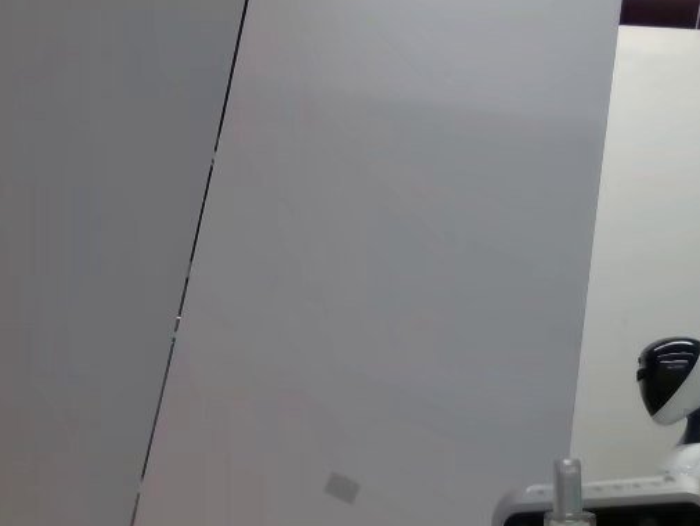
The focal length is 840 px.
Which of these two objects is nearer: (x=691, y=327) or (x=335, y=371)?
(x=335, y=371)

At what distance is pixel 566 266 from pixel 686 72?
7.667 feet

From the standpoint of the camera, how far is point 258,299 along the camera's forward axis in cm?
85.0

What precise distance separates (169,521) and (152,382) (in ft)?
0.434

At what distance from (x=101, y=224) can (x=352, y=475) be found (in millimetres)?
326

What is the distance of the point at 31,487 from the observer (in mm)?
653

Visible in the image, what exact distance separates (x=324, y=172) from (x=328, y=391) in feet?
0.736

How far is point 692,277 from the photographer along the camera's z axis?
2.674 m

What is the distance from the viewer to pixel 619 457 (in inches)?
100.23

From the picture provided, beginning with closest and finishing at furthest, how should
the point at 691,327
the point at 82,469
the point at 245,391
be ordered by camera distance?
the point at 82,469, the point at 245,391, the point at 691,327

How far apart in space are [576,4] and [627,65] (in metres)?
2.175

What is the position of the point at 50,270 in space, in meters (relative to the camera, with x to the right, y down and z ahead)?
(-0.225, 0.006, 0.640)

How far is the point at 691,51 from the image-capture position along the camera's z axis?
2.874m

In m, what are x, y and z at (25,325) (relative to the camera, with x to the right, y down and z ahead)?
(-0.236, 0.046, 0.621)

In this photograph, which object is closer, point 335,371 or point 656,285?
point 335,371

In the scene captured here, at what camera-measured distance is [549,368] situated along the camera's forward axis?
2.598 ft

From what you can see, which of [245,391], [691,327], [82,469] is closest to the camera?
[82,469]

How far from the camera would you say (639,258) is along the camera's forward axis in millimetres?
2708

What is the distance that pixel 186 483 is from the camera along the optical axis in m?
0.820

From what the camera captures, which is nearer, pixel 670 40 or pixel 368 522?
pixel 368 522

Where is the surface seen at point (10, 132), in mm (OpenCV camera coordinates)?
(-230, -89, 579)

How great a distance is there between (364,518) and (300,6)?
0.536m

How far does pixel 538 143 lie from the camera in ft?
2.767
